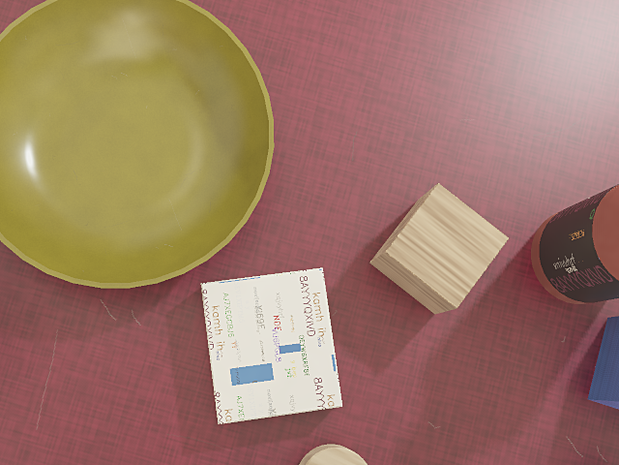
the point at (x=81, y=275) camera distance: 52.9 cm.
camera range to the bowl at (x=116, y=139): 57.7 cm.
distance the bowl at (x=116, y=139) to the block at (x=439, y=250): 21.6 cm.
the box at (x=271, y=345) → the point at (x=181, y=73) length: 18.4 cm.
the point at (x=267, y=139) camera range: 55.1 cm.
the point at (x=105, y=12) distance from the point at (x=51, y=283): 17.3 cm.
